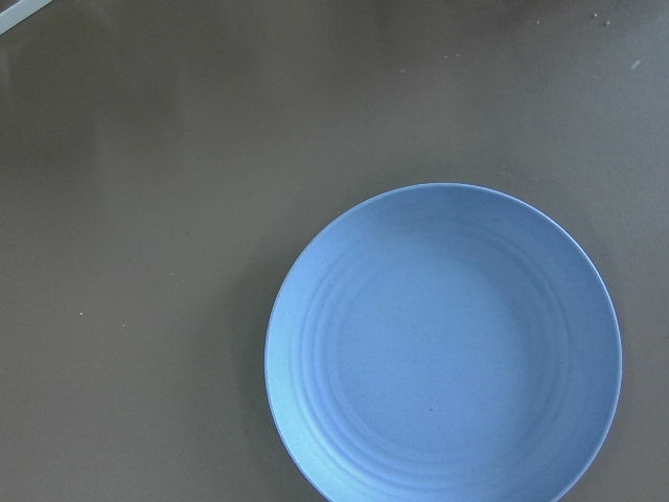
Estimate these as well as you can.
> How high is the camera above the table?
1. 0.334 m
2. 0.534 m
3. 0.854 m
1
